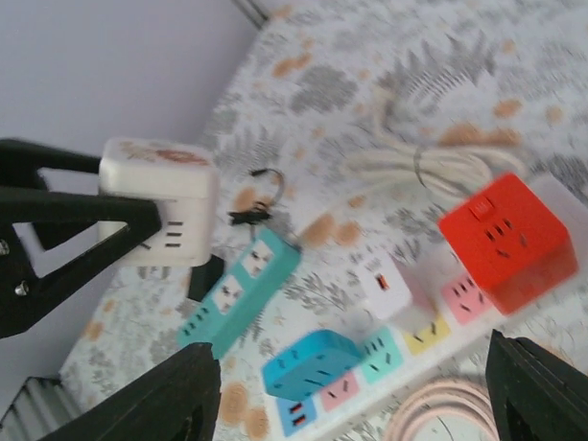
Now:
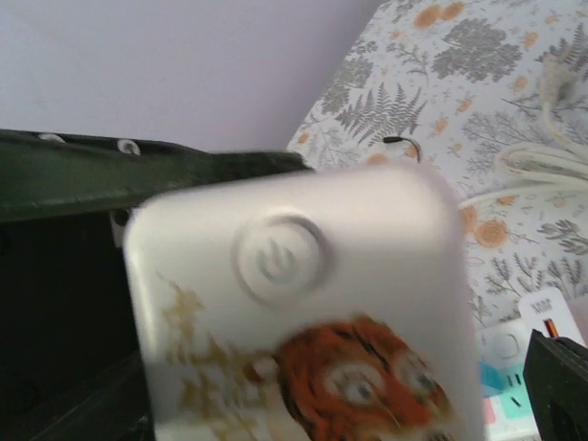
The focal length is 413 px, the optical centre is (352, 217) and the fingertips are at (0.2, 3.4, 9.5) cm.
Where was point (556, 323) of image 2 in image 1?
[386, 278]
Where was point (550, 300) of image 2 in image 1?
[379, 259]
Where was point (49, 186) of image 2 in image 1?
out of view
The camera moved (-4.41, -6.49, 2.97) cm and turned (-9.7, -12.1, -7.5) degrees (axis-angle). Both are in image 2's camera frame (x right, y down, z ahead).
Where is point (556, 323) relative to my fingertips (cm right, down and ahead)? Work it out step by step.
In image 1: (386, 278)
Lens distortion: small
Without the rotation = (386, 278) rotated by (9.7, 12.1, 7.5) degrees = (472, 218)
Parallax in y = 218 - 323 = -105 px
Pixels from centre = 218 - 217 = 1 px
Depth = (focal length * move down - pixels from centre * move ahead) / parallax = (413 * (-6.49) - 1 * 2.97) / (-105) = (-2680.37 - 2.97) / (-105) = -2683.34 / (-105) = 25.6 cm
Right of the camera = (x - centre x) * depth / focal length = (556 - 352) * 25.6 / 413 = 12.6 cm
Down from the camera = (y - centre y) * depth / focal length = (323 - 217) * 25.6 / 413 = 6.6 cm
Offset = (right, down, depth) - fingertips = (12.6, 6.6, 25.6) - (0.2, 3.4, 9.5) = (12.4, 3.2, 16.1) cm
If I closed now, would that point be between the fingertips? no
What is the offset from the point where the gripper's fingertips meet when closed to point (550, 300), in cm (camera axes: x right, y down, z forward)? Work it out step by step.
In image 1: (379, 259)
Lens distortion: small
Without the rotation = (379, 259) rotated by (9.7, 12.1, 7.5) degrees = (468, 198)
Parallax in y = 198 - 300 = -102 px
Pixels from centre = 198 - 217 = -19 px
Depth = (focal length * move down - pixels from centre * move ahead) / parallax = (413 * (-6.49) - (-19) * 2.97) / (-102) = (-2680.37 - (-56.43)) / (-102) = -2623.94 / (-102) = 25.7 cm
Right of the camera = (x - centre x) * depth / focal length = (550 - 352) * 25.7 / 413 = 12.3 cm
Down from the camera = (y - centre y) * depth / focal length = (300 - 217) * 25.7 / 413 = 5.2 cm
Offset = (right, down, depth) - fingertips = (12.3, 5.2, 25.7) - (0.2, 3.4, 9.5) = (12.1, 1.8, 16.2) cm
If I closed now, would that point be between the fingertips? no
